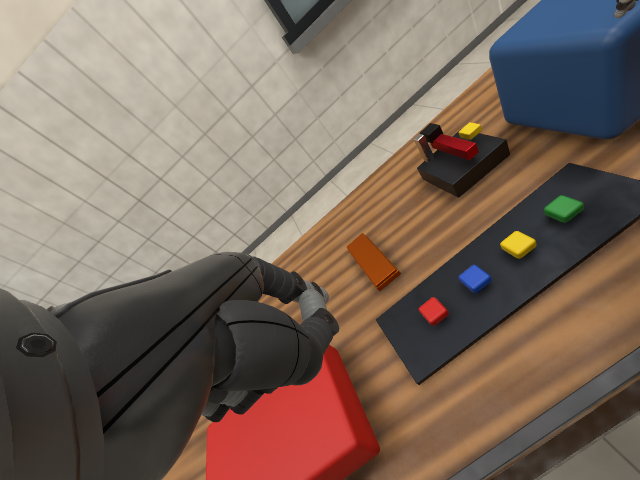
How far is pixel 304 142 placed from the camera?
110.52 inches

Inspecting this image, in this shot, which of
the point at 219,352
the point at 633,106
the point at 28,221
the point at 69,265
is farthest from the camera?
the point at 69,265

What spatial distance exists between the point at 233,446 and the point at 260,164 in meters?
2.558

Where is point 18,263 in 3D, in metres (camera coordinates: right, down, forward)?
(-2.818, 0.220, 2.549)

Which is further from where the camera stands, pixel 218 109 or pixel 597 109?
pixel 218 109

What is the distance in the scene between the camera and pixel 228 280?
88 mm

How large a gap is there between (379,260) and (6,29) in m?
2.970

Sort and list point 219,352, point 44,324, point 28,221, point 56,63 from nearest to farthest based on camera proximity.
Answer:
point 44,324, point 219,352, point 56,63, point 28,221

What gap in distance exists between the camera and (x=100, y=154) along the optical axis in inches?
91.67

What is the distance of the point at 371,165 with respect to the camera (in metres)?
2.749

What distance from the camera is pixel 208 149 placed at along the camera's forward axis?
256.5cm

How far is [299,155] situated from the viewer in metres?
2.858

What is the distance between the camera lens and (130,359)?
0.049 metres

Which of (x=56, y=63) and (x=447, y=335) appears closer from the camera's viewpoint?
(x=447, y=335)

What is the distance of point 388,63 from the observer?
267.8cm

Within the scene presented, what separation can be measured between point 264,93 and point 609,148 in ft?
8.196

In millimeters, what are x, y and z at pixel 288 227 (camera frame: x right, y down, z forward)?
(-352, -140, 3046)

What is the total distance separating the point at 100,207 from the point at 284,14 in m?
2.327

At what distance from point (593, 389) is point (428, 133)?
24.03 inches

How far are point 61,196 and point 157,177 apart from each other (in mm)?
791

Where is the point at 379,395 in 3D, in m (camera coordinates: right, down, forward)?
(0.116, 0.303, 0.532)

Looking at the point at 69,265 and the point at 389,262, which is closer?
the point at 389,262

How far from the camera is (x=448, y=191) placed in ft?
2.354
